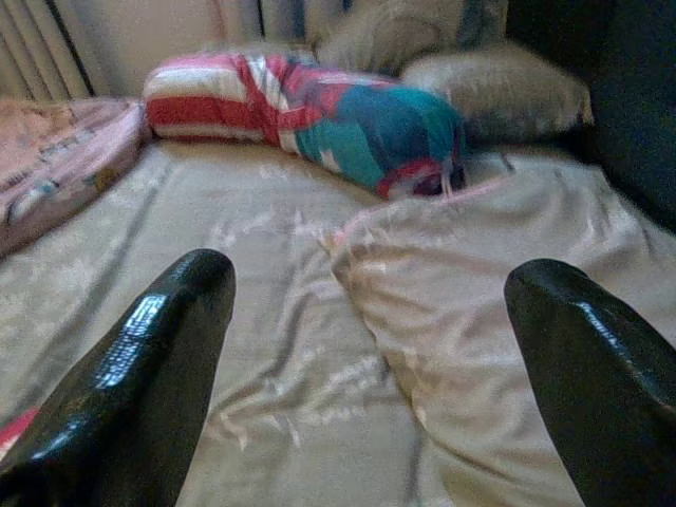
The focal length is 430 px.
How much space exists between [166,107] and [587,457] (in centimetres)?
111.4

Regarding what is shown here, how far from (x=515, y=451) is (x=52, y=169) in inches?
38.30

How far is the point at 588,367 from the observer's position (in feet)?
0.237

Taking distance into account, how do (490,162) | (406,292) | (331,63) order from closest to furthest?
1. (406,292)
2. (490,162)
3. (331,63)

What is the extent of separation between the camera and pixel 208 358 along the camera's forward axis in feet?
0.284

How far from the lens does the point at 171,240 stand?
736 millimetres

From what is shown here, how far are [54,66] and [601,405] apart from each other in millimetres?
1672

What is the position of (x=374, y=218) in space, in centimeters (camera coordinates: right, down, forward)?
(4.4, -5.0, 59.1)

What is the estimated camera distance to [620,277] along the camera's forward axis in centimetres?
44.8

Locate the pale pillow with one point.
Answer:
(496, 307)

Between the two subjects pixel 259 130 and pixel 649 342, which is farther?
pixel 259 130

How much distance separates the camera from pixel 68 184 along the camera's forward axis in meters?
0.823

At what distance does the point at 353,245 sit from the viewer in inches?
22.54

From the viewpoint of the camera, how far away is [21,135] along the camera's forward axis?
1.064m

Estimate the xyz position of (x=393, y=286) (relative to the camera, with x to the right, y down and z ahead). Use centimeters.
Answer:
(6.0, 3.9, 50.3)

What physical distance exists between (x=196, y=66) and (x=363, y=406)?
0.887 meters

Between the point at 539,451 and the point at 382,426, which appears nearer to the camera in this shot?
the point at 539,451

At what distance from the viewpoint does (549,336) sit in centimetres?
8.5
